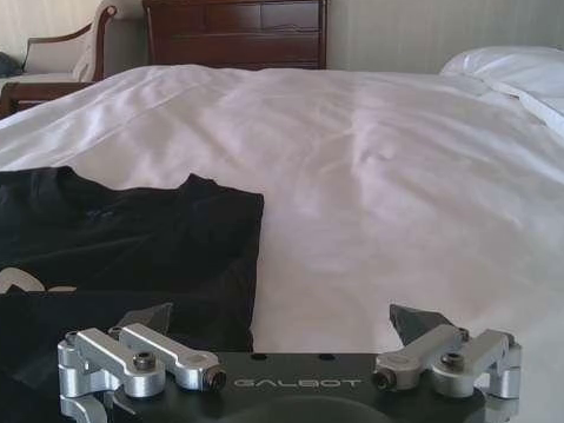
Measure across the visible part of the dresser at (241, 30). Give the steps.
Actual size ≈ 113.9 cm
Opposite edges: (148, 30), (325, 30)
Size in the image = 325 − 148 = 177 px
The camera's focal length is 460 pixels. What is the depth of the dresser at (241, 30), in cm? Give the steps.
Distance from the camera = focal length × actual size ÷ size in the image = 460 × 113.9 ÷ 177 = 296.0 cm
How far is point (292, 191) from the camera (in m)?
0.524
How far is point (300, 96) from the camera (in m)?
0.996
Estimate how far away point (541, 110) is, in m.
0.774
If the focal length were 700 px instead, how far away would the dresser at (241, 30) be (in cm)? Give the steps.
Distance from the camera = focal length × actual size ÷ size in the image = 700 × 113.9 ÷ 177 = 450.5 cm
